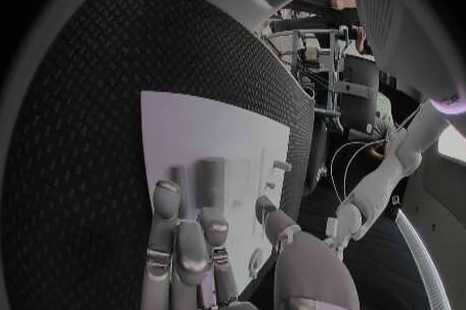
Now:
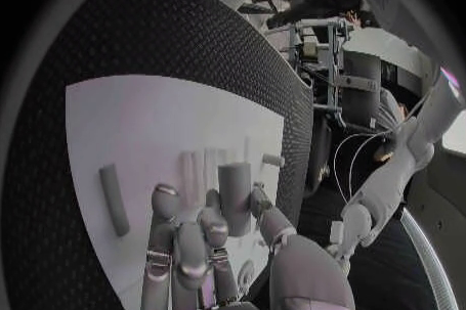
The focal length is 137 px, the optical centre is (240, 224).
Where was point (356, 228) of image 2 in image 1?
[348, 224]
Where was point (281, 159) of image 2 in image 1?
[287, 164]
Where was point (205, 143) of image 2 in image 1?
[235, 153]
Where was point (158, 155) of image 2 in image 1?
[205, 160]
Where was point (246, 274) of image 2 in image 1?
[256, 260]
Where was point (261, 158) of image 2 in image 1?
[272, 163]
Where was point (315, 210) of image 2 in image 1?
[313, 208]
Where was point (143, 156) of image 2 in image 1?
[196, 160]
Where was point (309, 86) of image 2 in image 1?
[311, 96]
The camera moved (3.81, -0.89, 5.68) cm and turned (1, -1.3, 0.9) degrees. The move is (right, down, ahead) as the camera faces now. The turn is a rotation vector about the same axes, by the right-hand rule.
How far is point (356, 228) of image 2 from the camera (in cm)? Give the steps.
In image 1: (348, 224)
Lens distortion: too large to triangulate
Depth by eye ~ 26.4 cm
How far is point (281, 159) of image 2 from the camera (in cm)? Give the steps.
In image 1: (287, 164)
Lens distortion: too large to triangulate
Depth by eye ~ 23.1 cm
